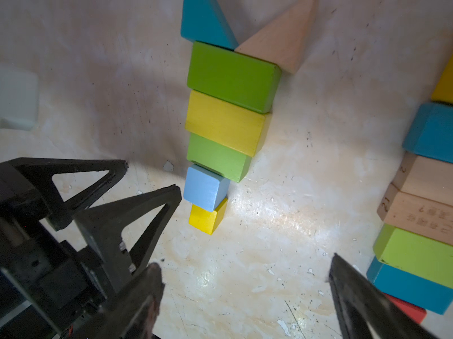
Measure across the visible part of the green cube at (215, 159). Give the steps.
Actual size ≈ 2.3 cm
Edge pixels: (211, 171), (222, 145)
Apparent size = sqrt((222 - 211)^2 + (171 - 145)^2) = 28 px
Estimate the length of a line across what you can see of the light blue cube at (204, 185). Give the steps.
Actual size ≈ 3.2 cm
Edge pixels: (196, 205), (211, 171)
Apparent size = sqrt((211 - 196)^2 + (205 - 171)^2) = 37 px
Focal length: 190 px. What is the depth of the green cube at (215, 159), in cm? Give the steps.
Depth = focal length * actual size / apparent size = 190 * 2.3 / 28 = 15.6 cm
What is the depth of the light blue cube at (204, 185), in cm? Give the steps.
Depth = focal length * actual size / apparent size = 190 * 3.2 / 37 = 16.4 cm
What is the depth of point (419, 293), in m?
0.144
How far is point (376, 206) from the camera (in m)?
0.151
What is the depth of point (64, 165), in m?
0.170
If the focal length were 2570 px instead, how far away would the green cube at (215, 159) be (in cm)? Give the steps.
Depth = focal length * actual size / apparent size = 2570 * 2.3 / 28 = 211.1 cm
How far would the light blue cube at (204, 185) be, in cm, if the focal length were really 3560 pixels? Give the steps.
Depth = focal length * actual size / apparent size = 3560 * 3.2 / 37 = 307.9 cm
